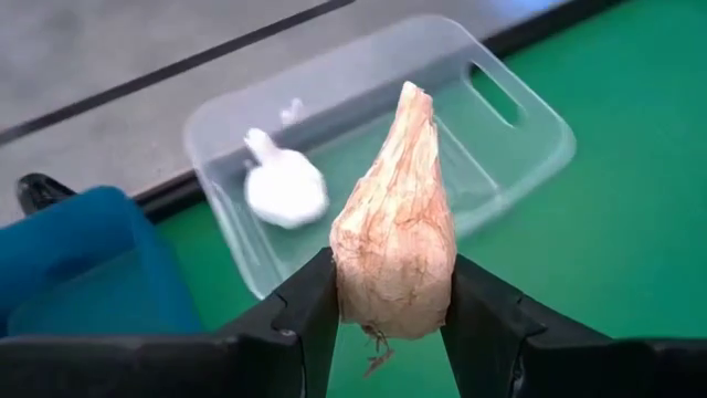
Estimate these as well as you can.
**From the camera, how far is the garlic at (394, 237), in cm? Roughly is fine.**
9 centimeters from the camera.

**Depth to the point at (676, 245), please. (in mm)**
252 millimeters or so.

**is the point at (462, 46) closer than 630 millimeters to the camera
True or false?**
true

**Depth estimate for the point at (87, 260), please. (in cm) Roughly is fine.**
That's 25 centimeters.

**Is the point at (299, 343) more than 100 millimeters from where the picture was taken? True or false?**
false

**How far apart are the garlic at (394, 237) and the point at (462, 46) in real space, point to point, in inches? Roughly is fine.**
Straight line: 10 inches.

